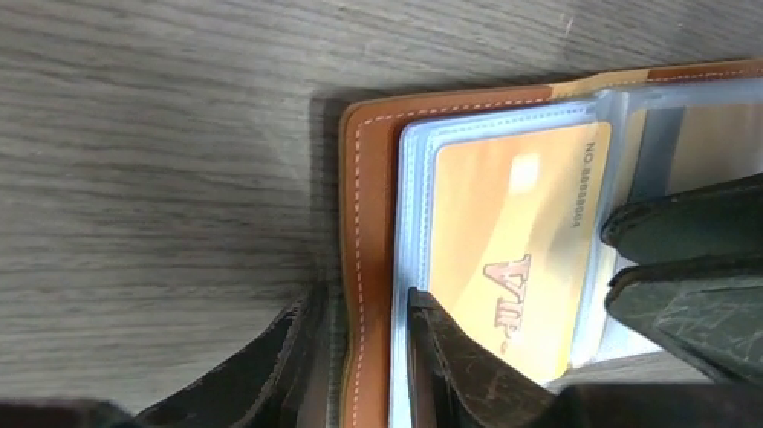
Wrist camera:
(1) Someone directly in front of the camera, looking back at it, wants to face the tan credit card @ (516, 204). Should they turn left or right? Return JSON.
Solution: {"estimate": "left"}
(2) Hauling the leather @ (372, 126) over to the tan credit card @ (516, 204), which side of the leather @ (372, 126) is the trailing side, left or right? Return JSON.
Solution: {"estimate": "left"}
